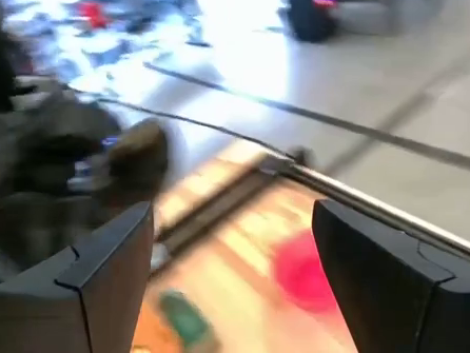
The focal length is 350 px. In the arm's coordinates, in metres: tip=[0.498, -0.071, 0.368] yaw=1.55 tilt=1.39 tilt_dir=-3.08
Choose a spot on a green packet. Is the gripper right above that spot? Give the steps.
Green packet: pixel (187, 321)
Going straight down, the gripper lands: below the image
Offset right in the image ≈ -0.174 m
Offset up in the image ≈ 0.192 m
Image right, in the arm's axes = (cos(yaw), sin(yaw)) = (cos(1.55), sin(1.55)) = (0.021, 1.000)
Image up, in the arm's axes = (-sin(yaw), cos(yaw)) = (-1.000, 0.021)
Move = offset right × image right + offset up × image up = -0.174 × (0.021, 1.000) + 0.192 × (-1.000, 0.021) = (-0.196, -0.170) m
New position = tip + move = (0.498, -0.071) + (-0.196, -0.170) = (0.302, -0.241) m
Distance to move = √((-0.196)² + (-0.170)²) = 0.259 m
Lined up (within 0.02 m)? 0.259 ≥ 0.02, so no
